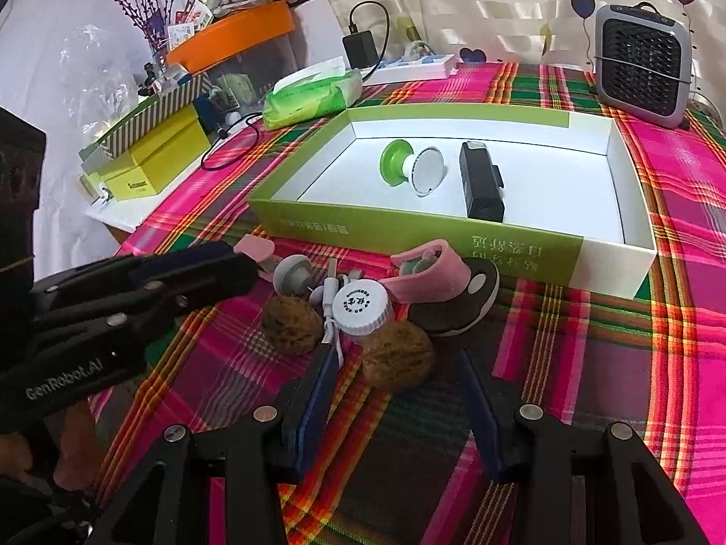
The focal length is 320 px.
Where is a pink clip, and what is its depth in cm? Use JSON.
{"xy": [446, 278], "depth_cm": 12.9}
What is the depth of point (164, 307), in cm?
9.4
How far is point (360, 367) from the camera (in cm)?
14.4
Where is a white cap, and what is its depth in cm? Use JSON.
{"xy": [363, 307], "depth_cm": 14.2}
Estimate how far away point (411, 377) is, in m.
0.120
